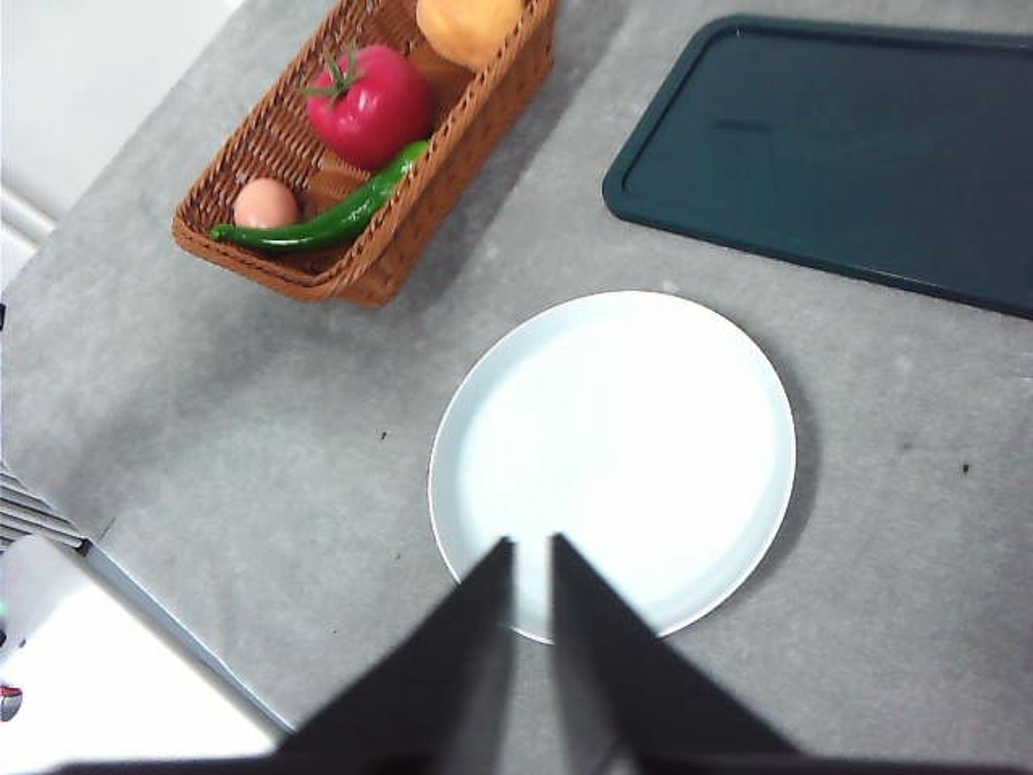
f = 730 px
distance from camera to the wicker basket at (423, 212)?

That's 47.3 cm.

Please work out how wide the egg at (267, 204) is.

That'd be about 4.5 cm.

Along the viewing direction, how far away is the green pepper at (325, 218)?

49.8 cm from the camera.

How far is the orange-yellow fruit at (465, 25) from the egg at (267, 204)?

Looks like 19.3 cm.

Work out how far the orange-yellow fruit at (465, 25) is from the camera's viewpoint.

About 48.3 cm from the camera.

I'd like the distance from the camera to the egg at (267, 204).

Roughly 54.0 cm.

